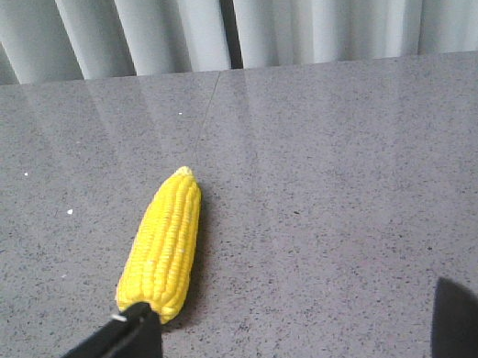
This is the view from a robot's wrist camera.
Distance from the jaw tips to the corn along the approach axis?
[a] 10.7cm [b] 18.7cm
[b]
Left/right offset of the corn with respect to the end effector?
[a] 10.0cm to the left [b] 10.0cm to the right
[a]
